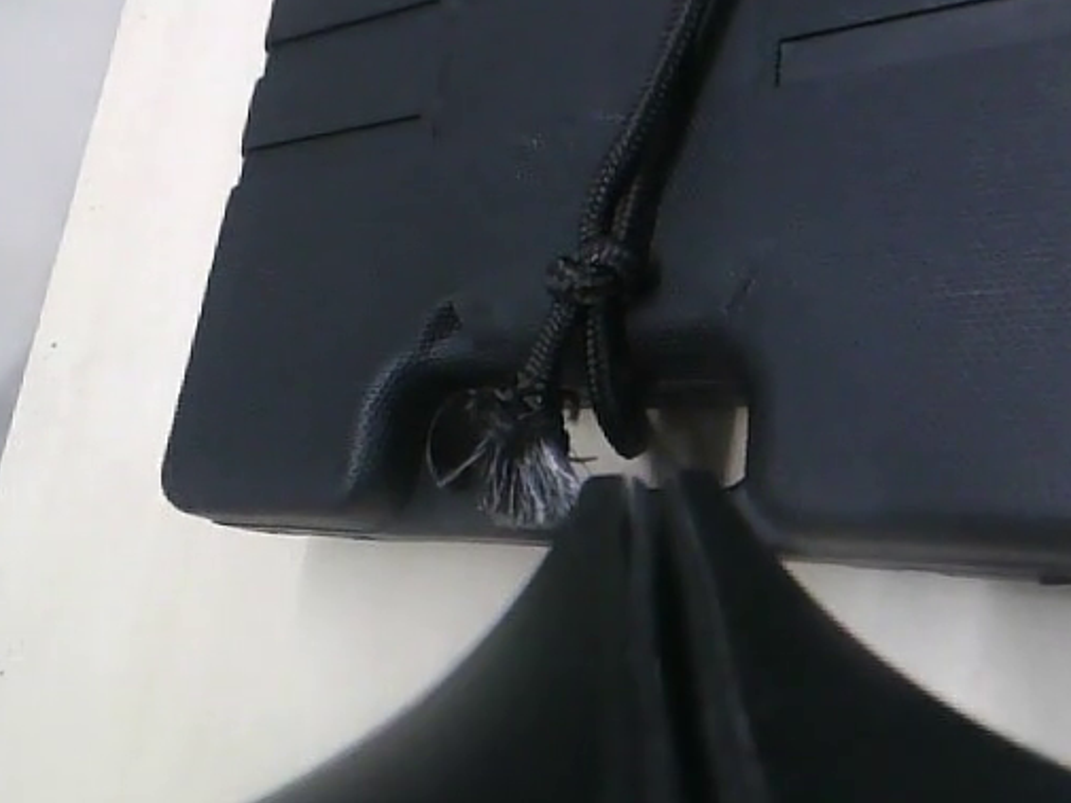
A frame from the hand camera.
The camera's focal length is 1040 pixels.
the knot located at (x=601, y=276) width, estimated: 13 mm
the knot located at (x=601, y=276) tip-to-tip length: 21 mm
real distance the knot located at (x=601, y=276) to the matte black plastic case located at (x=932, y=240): 69 mm
